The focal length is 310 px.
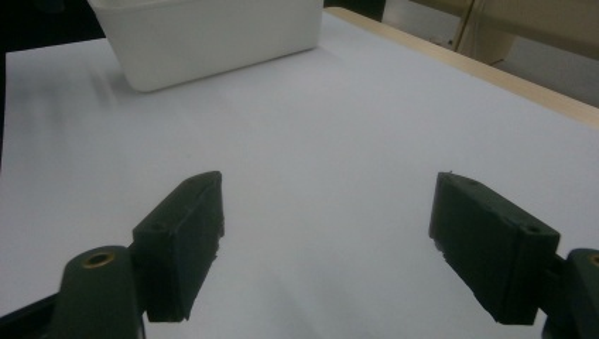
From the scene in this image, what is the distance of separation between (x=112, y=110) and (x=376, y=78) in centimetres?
30.7

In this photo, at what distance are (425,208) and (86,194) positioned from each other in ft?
0.872

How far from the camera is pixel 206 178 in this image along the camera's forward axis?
0.091 m

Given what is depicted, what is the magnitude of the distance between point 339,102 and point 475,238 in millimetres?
287

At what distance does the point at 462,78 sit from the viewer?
0.389m

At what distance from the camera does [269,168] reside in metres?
0.265

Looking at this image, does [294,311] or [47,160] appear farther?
[47,160]

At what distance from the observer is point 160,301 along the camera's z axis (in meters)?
0.069

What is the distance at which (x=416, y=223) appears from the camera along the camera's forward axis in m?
0.224

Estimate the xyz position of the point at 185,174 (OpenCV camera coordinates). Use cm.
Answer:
(-9.6, 0.4, 26.0)

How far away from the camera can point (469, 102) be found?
0.346m

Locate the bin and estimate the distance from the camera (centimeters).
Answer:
(212, 36), 34.8 centimeters

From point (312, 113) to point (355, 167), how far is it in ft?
0.294

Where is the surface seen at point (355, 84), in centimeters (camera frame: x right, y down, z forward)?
(6.9, -10.4, 37.4)

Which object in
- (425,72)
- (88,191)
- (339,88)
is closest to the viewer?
(88,191)

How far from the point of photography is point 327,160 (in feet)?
0.898

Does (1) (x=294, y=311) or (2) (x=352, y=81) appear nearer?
(1) (x=294, y=311)

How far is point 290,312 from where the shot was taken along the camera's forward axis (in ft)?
0.582
